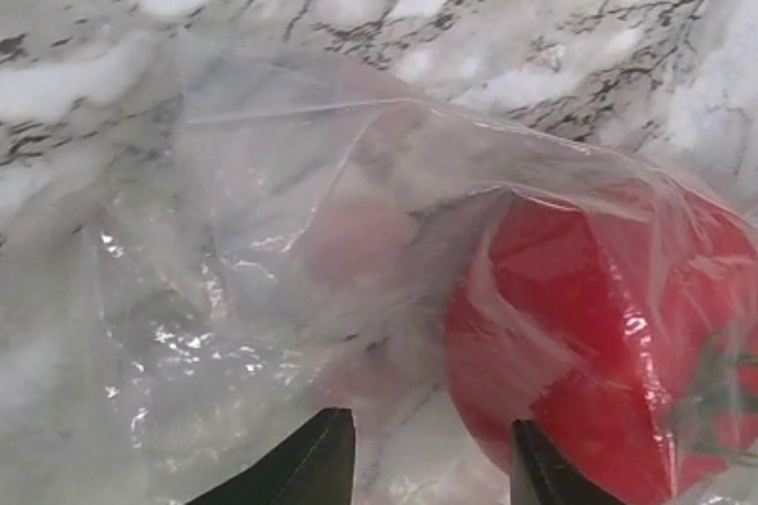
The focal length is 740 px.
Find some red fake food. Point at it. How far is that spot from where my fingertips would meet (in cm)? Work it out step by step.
Where the fingertips would meet: pixel (425, 437), depth ≈ 14.9 cm
Red fake food: pixel (617, 316), depth ≈ 15.2 cm
Forward = object depth - fingertip depth = 15.2 - 14.9 = 0.3 cm
Right of the fingertips ≈ 3.9 cm
Down from the fingertips ≈ -2.4 cm
Distance = √(forward² + right² + down²) = √(0.3² + 3.9² + (-2.4)²) = 4.6 cm
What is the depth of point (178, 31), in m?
0.135
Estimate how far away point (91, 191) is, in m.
0.136
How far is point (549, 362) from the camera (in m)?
0.159
